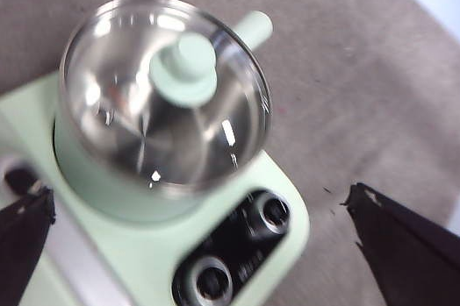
Suppose a caption reads 'the knob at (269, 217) appears on the right side of the lid'. Is the caption correct? yes
If the arm was aimed at the knob but stopped at the lid, on which side of its target did it miss, right or left? left
Is the statement that the knob outsizes the lid in real life untrue? yes
Which of the lid or the knob sits with a smaller gap to the image's upper border? the lid
If the ratio of the length of the lid to the length of the knob were reported as greater than 1, would that be an error? no
